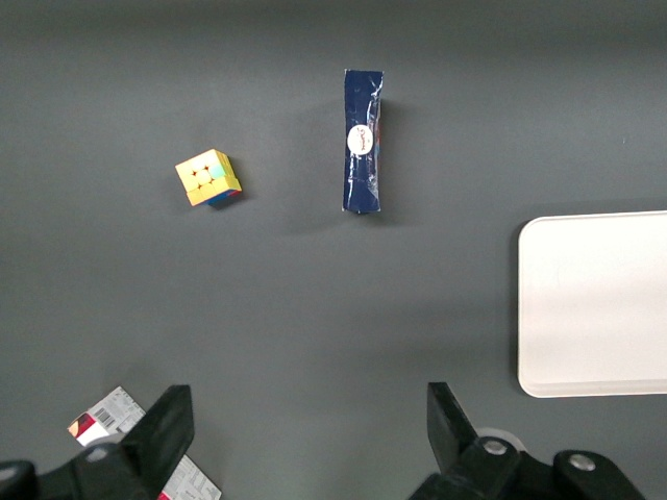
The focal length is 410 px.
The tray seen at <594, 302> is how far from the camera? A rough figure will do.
About 57 cm.

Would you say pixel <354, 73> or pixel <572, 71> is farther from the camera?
Pixel <572, 71>.

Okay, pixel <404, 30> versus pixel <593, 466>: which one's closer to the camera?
Pixel <593, 466>.

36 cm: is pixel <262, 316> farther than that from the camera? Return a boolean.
True

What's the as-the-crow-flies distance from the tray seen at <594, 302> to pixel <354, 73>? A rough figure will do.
About 46 cm.

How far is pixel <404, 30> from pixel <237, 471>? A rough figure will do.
About 69 cm.

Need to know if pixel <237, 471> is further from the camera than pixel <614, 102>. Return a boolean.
True

